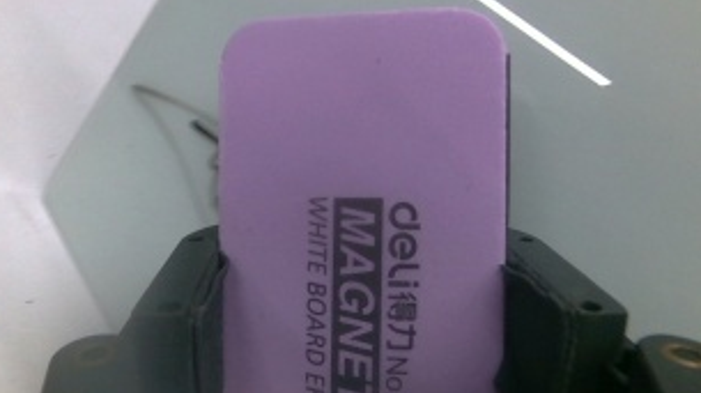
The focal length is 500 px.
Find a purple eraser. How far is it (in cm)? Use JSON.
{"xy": [361, 164], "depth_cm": 7.8}
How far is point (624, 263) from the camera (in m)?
0.096
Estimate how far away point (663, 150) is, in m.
0.092
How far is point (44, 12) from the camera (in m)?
0.267
